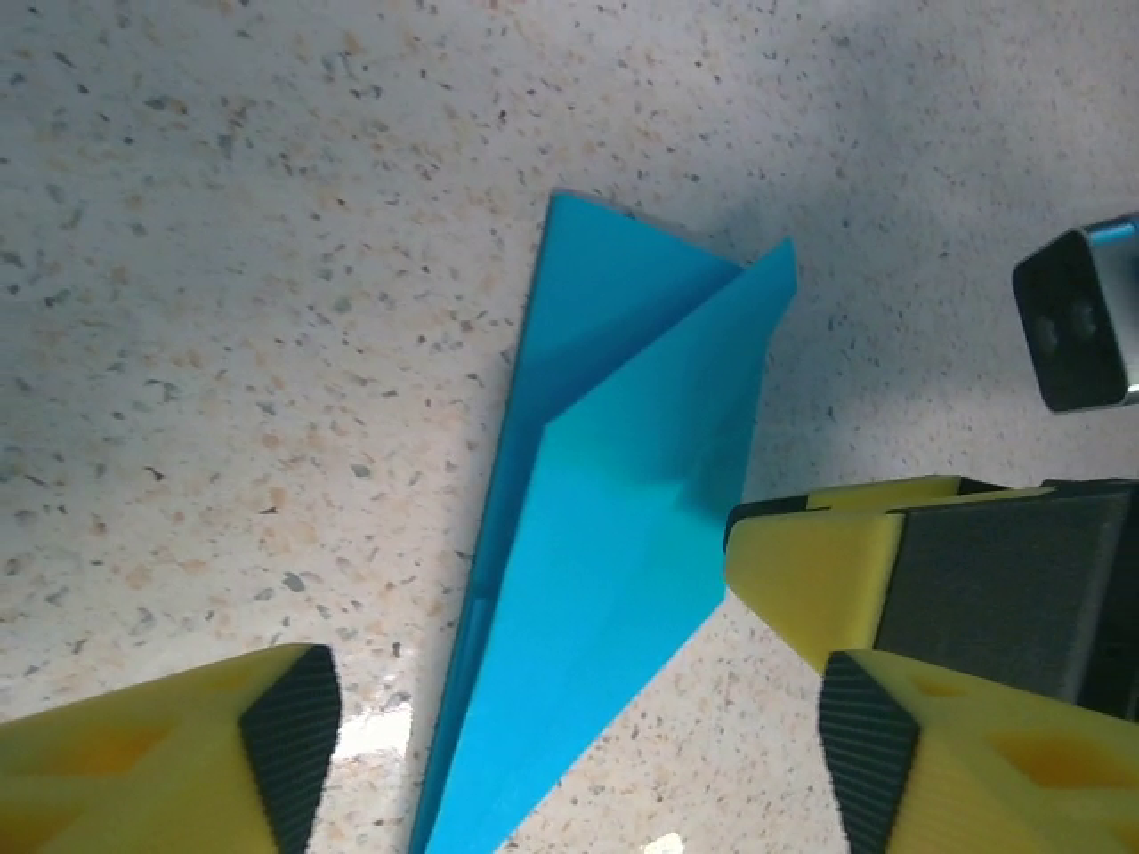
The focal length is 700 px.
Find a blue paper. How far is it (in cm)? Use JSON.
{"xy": [634, 392], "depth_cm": 17.4}
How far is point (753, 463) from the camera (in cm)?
22.7
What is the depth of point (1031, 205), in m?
0.34
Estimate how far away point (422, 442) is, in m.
0.16
